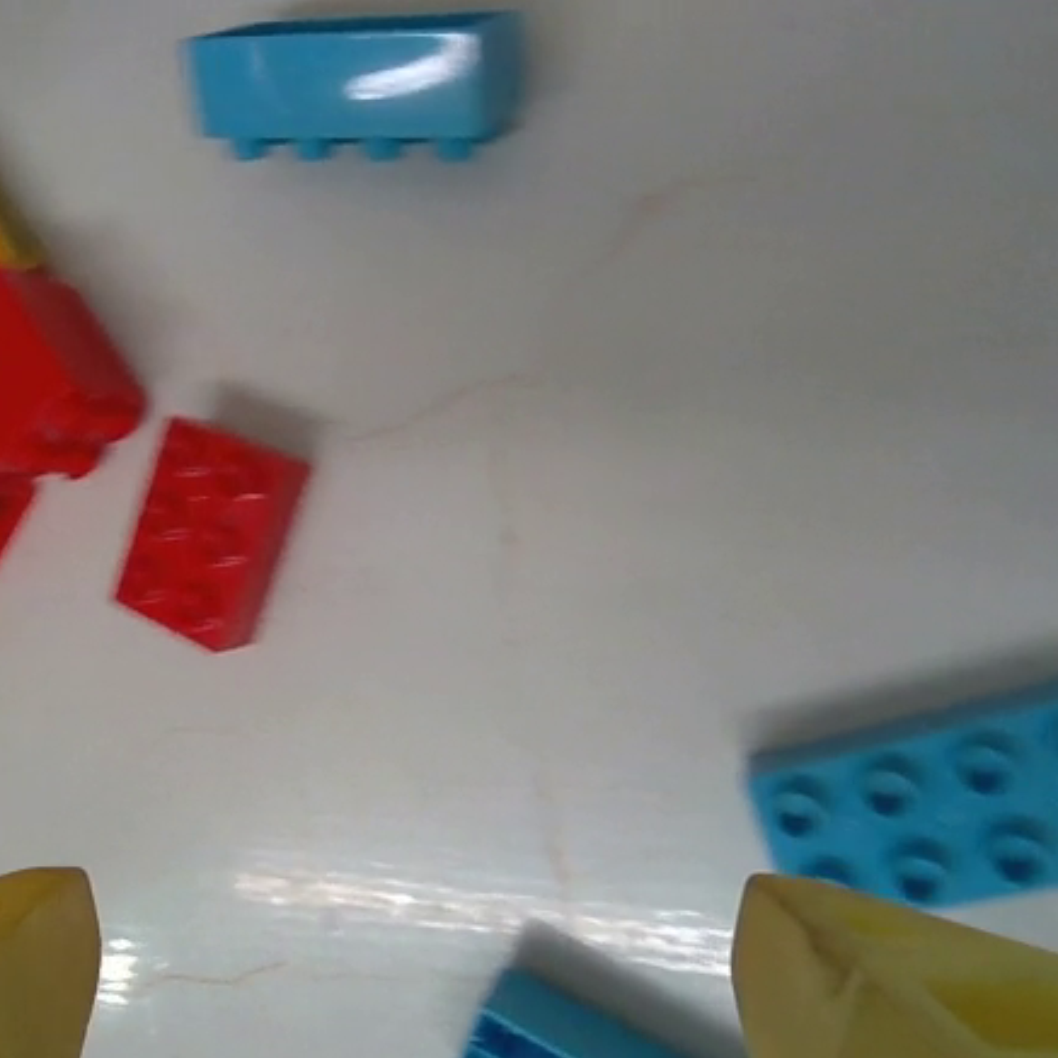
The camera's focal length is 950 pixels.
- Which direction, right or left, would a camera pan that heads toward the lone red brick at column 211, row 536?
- Left
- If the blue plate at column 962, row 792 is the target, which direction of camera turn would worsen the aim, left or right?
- Left
